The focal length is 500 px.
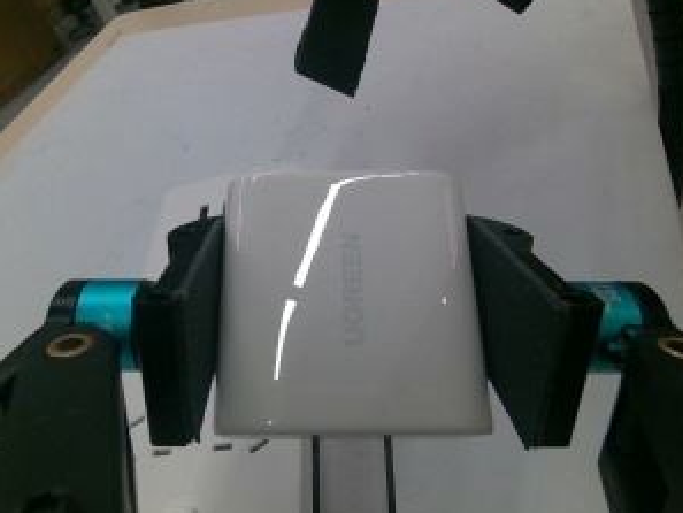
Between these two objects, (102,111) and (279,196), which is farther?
(102,111)

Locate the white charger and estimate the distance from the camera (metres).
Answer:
(352,304), 0.079 metres

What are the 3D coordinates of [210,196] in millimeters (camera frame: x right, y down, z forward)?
(-75, -34, 280)

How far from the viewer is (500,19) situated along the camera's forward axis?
0.39m

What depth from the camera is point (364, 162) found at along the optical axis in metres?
0.32

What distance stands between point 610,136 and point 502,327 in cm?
25.6

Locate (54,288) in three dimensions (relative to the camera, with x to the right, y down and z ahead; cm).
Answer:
(-18.3, 2.1, 30.3)

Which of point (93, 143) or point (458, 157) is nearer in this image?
point (458, 157)

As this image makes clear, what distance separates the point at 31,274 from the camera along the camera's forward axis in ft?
1.04

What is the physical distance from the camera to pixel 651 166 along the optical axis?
0.879 ft

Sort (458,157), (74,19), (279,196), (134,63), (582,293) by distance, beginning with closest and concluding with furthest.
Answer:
(582,293) < (279,196) < (458,157) < (134,63) < (74,19)

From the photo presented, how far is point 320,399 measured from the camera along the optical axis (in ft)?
0.24

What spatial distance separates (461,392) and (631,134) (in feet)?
0.88

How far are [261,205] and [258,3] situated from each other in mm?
514

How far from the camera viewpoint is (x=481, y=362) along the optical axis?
0.08 metres

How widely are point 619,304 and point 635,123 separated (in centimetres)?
26.2

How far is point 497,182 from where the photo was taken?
0.927 feet

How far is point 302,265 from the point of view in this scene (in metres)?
0.08
